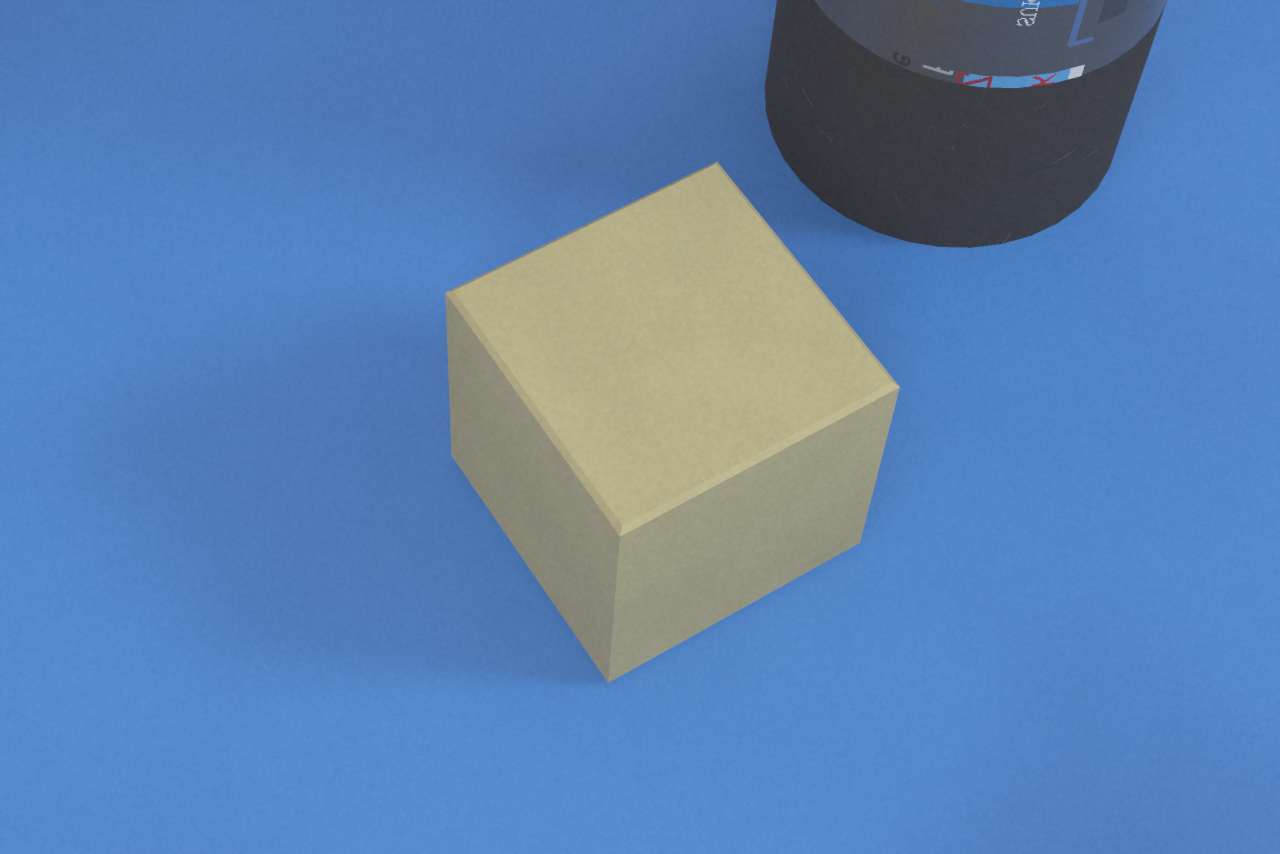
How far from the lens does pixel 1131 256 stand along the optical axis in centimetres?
38.8

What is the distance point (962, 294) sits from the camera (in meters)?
0.382

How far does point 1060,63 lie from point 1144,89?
61mm

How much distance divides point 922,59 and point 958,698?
93 mm

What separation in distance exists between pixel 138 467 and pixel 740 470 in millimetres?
100

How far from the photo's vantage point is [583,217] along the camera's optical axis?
38.7cm

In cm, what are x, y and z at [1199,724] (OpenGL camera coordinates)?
(8.1, -4.3, -34.4)

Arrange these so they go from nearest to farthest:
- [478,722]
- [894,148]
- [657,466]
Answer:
[657,466]
[478,722]
[894,148]

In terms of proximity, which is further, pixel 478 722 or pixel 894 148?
pixel 894 148

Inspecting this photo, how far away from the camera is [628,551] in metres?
0.311

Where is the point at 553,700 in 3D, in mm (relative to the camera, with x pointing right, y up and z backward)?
(-12, -39, -341)

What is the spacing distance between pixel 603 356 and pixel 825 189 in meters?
0.082

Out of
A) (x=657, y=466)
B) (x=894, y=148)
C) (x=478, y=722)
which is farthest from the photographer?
(x=894, y=148)

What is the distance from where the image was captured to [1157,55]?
1.348 feet

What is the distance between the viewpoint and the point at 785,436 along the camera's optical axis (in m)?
0.314

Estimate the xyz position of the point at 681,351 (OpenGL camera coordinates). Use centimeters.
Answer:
(0.6, 1.0, -32.0)

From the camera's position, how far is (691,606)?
0.338 m

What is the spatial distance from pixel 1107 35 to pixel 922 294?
2.11 inches

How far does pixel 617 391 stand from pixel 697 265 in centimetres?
2.4

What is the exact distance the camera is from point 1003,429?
14.52 inches

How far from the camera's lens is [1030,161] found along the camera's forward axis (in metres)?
0.370

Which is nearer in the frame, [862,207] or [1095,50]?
[1095,50]
